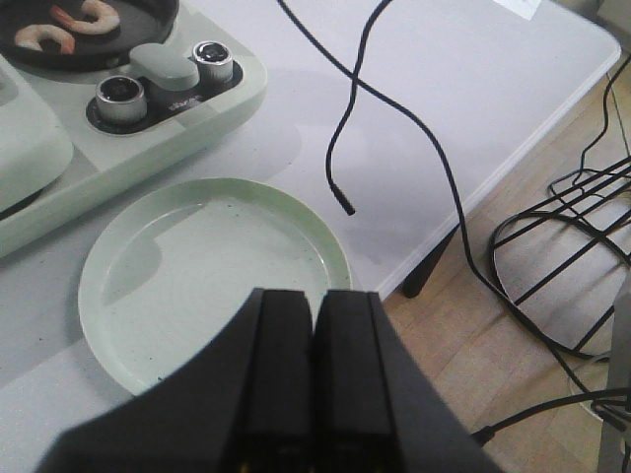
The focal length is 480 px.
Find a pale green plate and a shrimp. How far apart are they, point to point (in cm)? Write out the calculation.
Pale green plate: at (178, 261), depth ≈ 36.2 cm
Shrimp: at (30, 36), depth ≈ 39.3 cm
Difference across the image ≈ 22.0 cm
Depth difference = 39.3 − 36.2 = 3.1 cm
Distance = √(difference across the image² + depth difference²) = √(22.0² + 3.1²) = 22.2 cm
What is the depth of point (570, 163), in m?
1.73
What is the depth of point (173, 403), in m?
0.07
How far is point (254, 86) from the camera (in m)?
0.41
